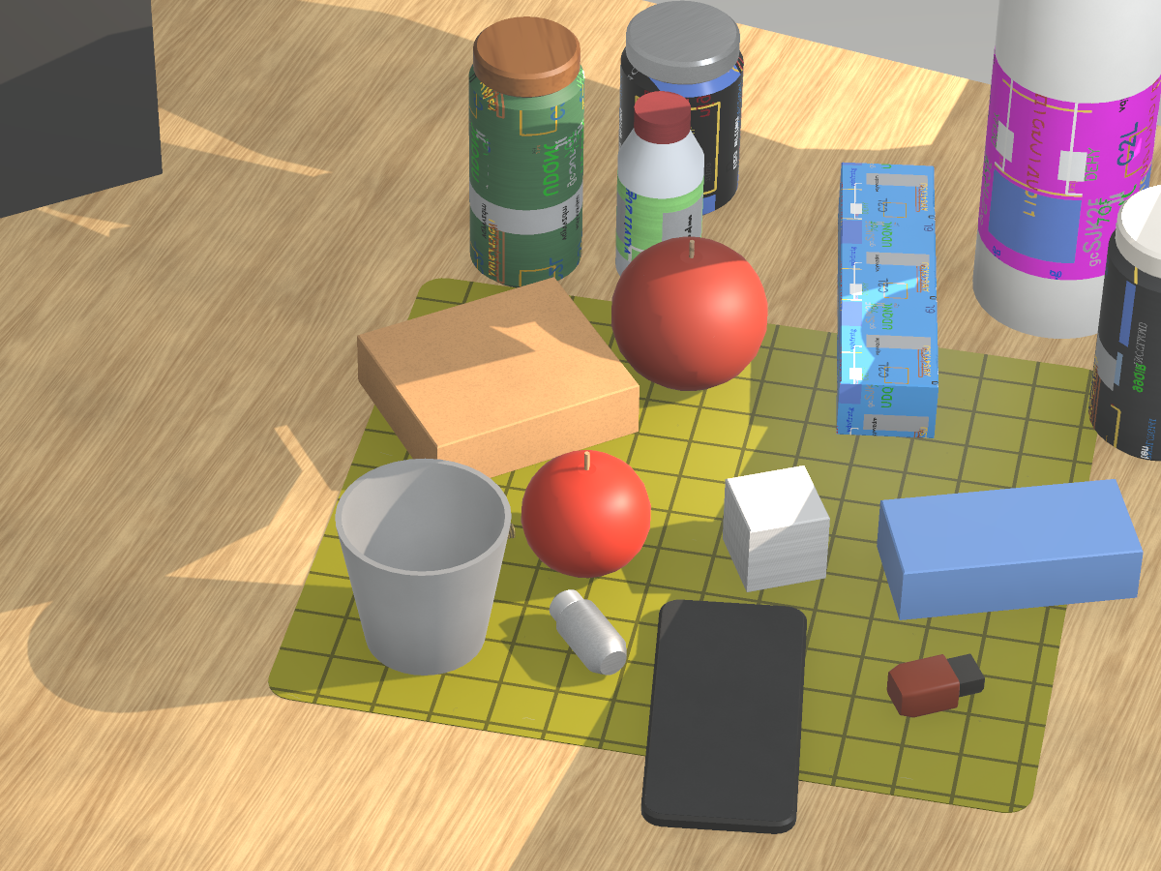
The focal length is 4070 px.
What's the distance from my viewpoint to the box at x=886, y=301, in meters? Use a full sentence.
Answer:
The box at x=886, y=301 sits 2.14 m from the camera.
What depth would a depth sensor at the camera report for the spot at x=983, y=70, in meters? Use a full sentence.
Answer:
Relative to the camera, the spot at x=983, y=70 sits at a depth of 3.52 m.
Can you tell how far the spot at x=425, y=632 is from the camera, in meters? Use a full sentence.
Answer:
As far as I can tell, the spot at x=425, y=632 is 1.95 m from the camera.
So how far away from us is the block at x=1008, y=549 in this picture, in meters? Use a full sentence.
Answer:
In camera coordinates, the block at x=1008, y=549 has a depth of 2.00 m.
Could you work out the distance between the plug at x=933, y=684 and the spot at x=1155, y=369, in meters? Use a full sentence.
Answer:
The plug at x=933, y=684 and the spot at x=1155, y=369 are 0.22 m apart.
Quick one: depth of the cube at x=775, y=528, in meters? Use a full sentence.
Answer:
In camera coordinates, the cube at x=775, y=528 has a depth of 2.00 m.
